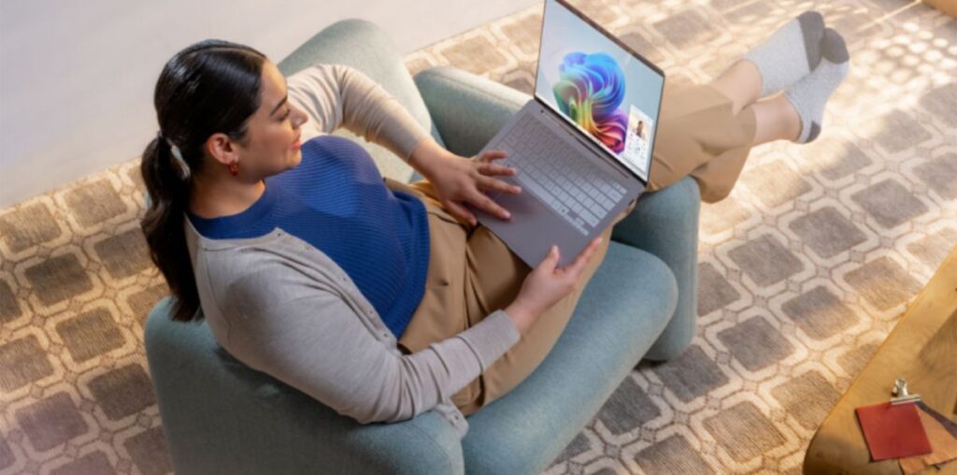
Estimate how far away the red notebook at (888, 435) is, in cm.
211.7
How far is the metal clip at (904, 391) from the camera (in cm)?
216.0
